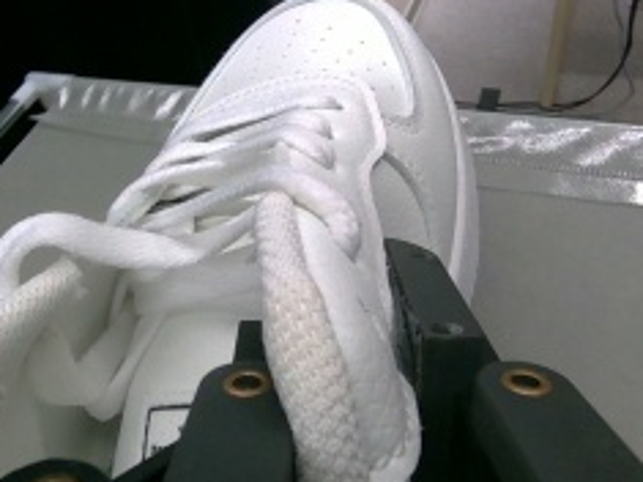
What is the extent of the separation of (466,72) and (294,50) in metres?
1.563

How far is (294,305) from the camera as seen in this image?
0.075 metres

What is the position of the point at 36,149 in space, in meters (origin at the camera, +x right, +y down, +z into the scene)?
(-0.163, -0.053, 0.336)

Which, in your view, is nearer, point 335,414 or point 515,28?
point 335,414

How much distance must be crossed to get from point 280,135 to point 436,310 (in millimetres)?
47

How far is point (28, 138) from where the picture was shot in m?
0.344

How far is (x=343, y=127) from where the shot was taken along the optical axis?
12.3 cm

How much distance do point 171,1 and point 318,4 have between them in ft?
3.583

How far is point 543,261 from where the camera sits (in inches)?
9.05

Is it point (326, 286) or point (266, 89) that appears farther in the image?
point (266, 89)

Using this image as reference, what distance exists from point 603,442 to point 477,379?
16 mm

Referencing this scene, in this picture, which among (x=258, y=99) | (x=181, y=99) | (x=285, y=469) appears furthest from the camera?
(x=181, y=99)

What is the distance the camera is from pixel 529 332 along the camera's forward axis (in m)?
0.213

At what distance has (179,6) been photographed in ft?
3.811

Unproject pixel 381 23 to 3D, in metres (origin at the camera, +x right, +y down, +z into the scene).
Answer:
(0.017, -0.061, 0.169)

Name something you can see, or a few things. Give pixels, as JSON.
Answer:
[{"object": "sneaker", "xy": [299, 204]}]

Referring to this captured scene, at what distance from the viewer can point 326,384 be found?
0.228 ft

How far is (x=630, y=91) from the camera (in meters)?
1.464
